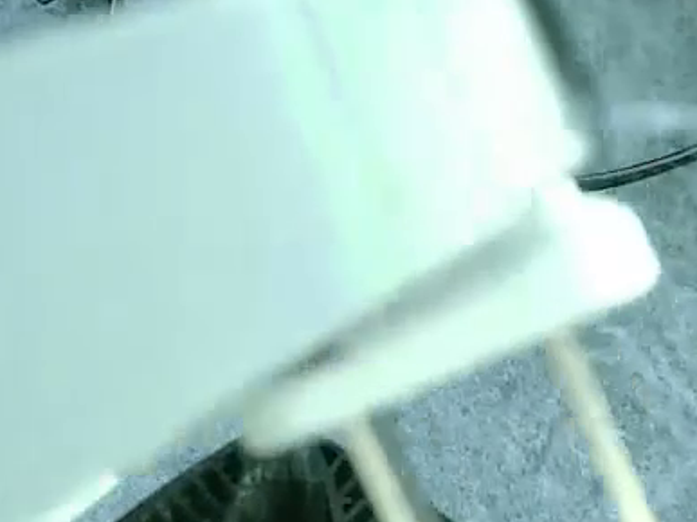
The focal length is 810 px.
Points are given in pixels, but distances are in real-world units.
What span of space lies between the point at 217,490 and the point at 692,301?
0.654 feet

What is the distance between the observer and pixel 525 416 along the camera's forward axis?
0.832 feet

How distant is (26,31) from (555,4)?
165 millimetres

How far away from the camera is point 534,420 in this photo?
25.4 centimetres

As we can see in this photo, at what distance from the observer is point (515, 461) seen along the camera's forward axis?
9.95 inches

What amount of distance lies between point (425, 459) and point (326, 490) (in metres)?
0.14

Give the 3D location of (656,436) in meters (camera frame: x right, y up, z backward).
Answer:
(0.098, -0.056, -0.257)

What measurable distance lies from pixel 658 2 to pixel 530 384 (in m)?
0.13

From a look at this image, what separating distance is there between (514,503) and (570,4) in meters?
0.16

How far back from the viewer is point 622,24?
0.27 metres

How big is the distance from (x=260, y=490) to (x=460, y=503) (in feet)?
0.50

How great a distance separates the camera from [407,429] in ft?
0.82

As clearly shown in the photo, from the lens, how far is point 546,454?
25.4cm

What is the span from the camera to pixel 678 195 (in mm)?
264

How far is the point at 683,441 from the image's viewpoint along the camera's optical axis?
0.846 ft

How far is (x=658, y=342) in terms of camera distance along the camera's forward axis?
0.850 feet

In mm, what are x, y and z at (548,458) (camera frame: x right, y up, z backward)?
(63, -62, -254)

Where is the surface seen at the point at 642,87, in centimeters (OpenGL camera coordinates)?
(9.5, 5.6, -26.5)
